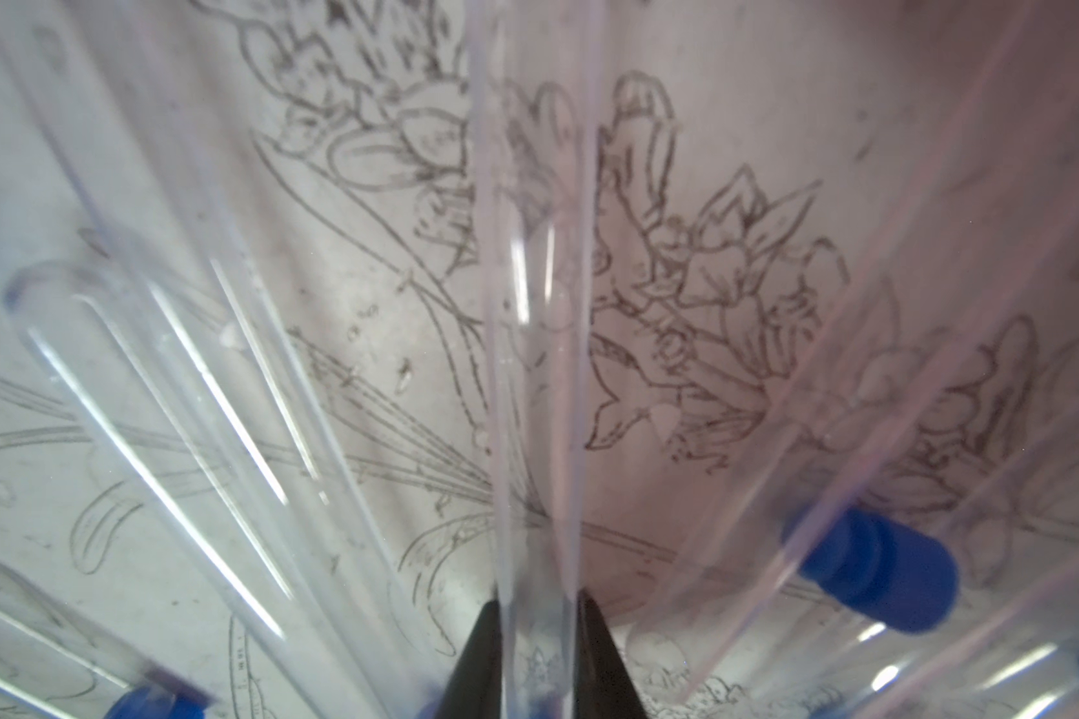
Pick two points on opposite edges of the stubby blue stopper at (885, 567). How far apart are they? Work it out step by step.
Physical span ≈ 1.5 cm
Opposite edges: (863, 614), (905, 526)
Span in pixels = √((905 - 863)² + (614 - 526)²) = 98 px
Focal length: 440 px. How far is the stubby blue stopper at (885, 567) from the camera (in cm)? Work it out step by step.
Distance = focal length · physical span / span in pixels = 440 · 1.5 / 98 = 6.7 cm
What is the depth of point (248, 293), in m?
0.066
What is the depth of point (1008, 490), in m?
0.072
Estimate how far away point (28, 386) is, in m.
0.077
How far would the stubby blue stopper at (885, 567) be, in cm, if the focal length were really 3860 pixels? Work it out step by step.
Distance = focal length · physical span / span in pixels = 3860 · 1.5 / 98 = 59.1 cm
